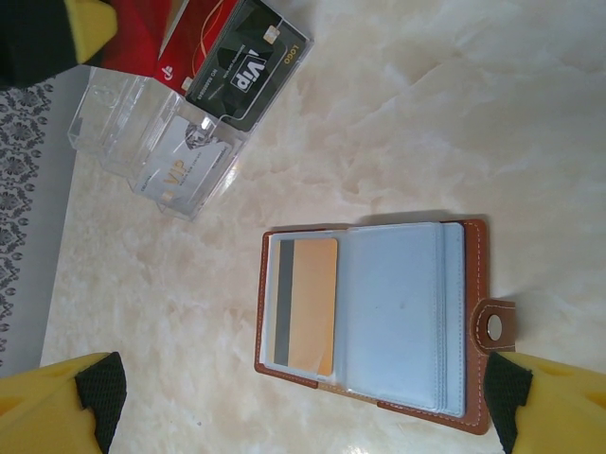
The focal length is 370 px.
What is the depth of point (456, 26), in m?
0.21
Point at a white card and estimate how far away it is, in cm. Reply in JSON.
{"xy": [186, 163], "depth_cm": 33.2}
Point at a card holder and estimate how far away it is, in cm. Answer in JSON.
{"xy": [389, 317], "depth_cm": 20.5}
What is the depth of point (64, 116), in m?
0.66
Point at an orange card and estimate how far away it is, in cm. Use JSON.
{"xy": [306, 305], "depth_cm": 24.5}
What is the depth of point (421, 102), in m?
0.22
